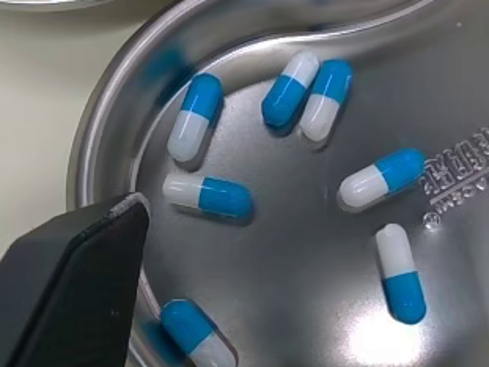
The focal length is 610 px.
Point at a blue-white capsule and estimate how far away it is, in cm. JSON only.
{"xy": [202, 106], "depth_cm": 14.0}
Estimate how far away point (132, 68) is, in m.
0.125
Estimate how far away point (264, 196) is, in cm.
14.2
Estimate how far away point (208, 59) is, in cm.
14.5
